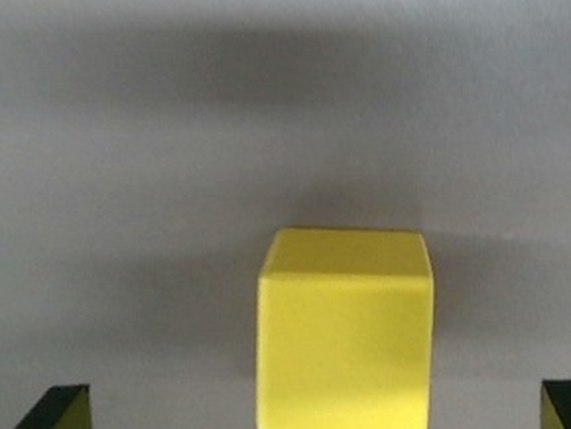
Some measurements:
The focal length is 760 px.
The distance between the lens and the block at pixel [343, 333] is 22.4 cm.
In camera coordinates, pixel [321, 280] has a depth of 22.2 cm.
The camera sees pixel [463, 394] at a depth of 27.7 cm.
